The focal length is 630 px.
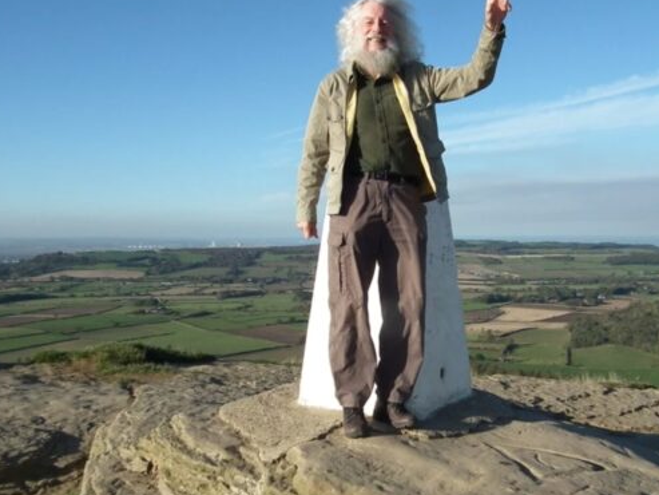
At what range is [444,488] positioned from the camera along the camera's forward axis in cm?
385

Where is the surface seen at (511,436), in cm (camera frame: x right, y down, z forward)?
(138, 144, 466)

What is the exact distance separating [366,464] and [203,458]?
156cm

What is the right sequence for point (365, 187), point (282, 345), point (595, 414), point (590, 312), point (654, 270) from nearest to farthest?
1. point (365, 187)
2. point (595, 414)
3. point (282, 345)
4. point (590, 312)
5. point (654, 270)

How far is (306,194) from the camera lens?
5154mm

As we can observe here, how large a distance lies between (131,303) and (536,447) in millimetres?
41326

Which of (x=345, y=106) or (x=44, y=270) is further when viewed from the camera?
(x=44, y=270)

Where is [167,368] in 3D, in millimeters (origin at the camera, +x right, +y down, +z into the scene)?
(-3020, 2283, 12020)

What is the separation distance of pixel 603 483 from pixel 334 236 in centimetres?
253

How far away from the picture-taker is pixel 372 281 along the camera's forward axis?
16.6 feet

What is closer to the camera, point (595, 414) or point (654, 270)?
point (595, 414)

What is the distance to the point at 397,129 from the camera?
186 inches

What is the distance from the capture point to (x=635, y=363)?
22.7 m

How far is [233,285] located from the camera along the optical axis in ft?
179

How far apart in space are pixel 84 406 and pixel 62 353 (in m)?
3.92

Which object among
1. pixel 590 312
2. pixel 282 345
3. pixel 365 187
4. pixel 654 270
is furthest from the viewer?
pixel 654 270

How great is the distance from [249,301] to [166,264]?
94.0ft

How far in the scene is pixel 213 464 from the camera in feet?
16.4

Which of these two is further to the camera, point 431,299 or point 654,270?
point 654,270

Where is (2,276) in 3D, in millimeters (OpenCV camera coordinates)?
(-30628, 2805, 61718)

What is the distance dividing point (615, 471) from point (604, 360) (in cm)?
2143

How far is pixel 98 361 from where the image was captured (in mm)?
12197

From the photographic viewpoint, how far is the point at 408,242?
15.7 ft
